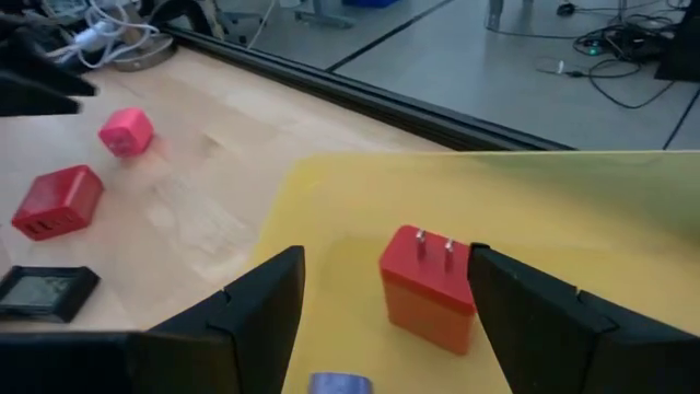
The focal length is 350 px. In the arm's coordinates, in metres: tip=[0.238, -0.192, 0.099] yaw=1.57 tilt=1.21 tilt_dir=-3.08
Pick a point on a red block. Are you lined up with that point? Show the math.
Red block: at (55, 212)
Spot straight below the gripper: (405, 383)
Error right in the picture: about -0.258 m
Error up in the picture: about 0.130 m
Picture right, in the arm's axes = (cos(yaw), sin(yaw)) = (cos(1.57), sin(1.57)) = (0.001, 1.000)
Picture up, in the arm's axes = (-sin(yaw), cos(yaw)) = (-1.000, 0.001)
Move = error right * picture right + error up * picture up = -0.258 * (0.001, 1.000) + 0.130 * (-1.000, 0.001) = (-0.130, -0.258) m
Target = tip + move = (0.238, -0.192) + (-0.130, -0.258) = (0.108, -0.450) m
Length of the move = sqrt((-0.130)^2 + (-0.258)^2) = 0.289 m
Lined up (within 0.02 m)? 0.289 >= 0.02, so no
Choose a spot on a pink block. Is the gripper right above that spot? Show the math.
Pink block: at (127, 129)
Spot straight below the gripper: (405, 383)
Error right in the picture: about -0.240 m
Error up in the picture: about 0.231 m
Picture right, in the arm's axes = (cos(yaw), sin(yaw)) = (cos(1.57), sin(1.57)) = (0.001, 1.000)
Picture up, in the arm's axes = (-sin(yaw), cos(yaw)) = (-1.000, 0.001)
Move = error right * picture right + error up * picture up = -0.240 * (0.001, 1.000) + 0.231 * (-1.000, 0.001) = (-0.231, -0.240) m
Target = tip + move = (0.238, -0.192) + (-0.231, -0.240) = (0.007, -0.432) m
Length of the move = sqrt((-0.231)^2 + (-0.240)^2) = 0.333 m
Lined up (within 0.02 m)? 0.333 >= 0.02, so no
